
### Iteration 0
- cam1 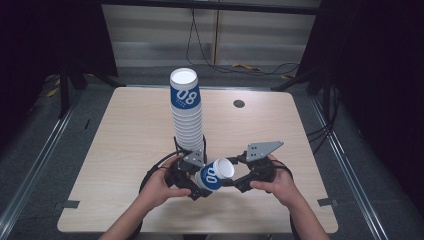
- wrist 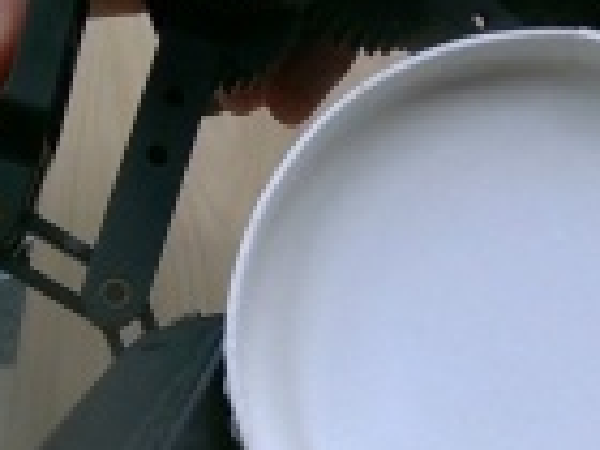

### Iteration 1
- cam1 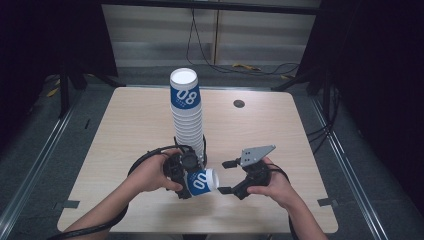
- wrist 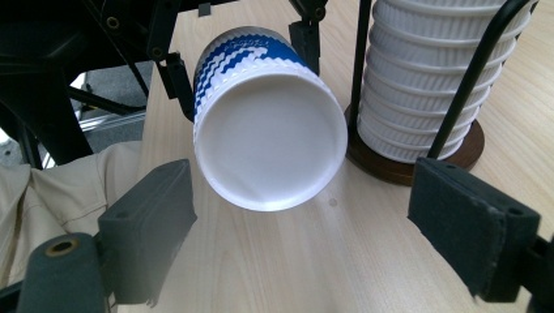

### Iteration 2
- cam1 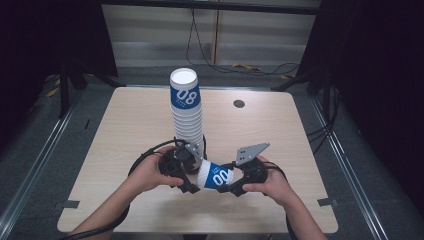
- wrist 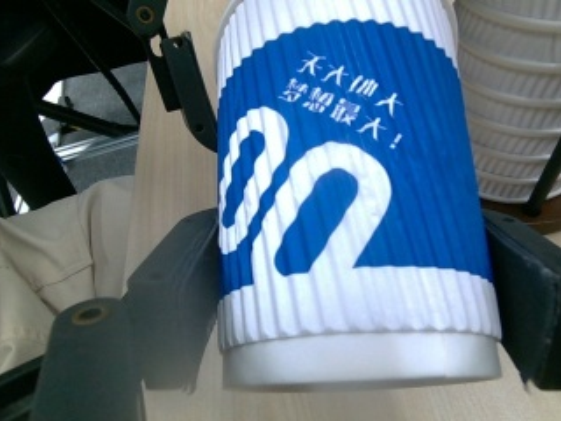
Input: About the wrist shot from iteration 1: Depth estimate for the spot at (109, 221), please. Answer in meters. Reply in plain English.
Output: 0.061 metres.
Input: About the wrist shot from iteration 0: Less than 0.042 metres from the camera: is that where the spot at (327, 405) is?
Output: No
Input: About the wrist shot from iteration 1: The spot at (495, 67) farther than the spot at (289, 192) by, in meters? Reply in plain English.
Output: by 0.038 metres
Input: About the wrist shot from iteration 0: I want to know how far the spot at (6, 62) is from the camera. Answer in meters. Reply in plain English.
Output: Depth: 0.163 metres.
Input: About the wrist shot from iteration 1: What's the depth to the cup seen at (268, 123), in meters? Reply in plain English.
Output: Looks like 0.103 metres.
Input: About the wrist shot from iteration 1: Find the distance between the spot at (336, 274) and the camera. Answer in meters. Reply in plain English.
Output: Roughly 0.174 metres from the viewpoint.
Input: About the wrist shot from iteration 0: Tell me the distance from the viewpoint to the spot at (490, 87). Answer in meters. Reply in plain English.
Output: Around 0.081 metres.
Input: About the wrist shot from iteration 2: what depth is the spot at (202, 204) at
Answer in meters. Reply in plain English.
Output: 0.247 metres, roughly.
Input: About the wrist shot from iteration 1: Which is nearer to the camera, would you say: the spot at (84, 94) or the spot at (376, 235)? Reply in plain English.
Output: The spot at (376, 235) is in front.
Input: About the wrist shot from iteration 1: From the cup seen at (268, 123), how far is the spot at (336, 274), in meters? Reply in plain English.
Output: Approximately 0.118 metres.
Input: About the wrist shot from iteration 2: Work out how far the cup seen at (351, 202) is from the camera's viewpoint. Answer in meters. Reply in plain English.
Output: Depth: 0.061 metres.
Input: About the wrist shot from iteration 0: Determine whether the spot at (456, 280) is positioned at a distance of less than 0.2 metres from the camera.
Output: Yes
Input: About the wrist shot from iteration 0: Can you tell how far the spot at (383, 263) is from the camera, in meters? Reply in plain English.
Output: The depth is 0.080 metres.
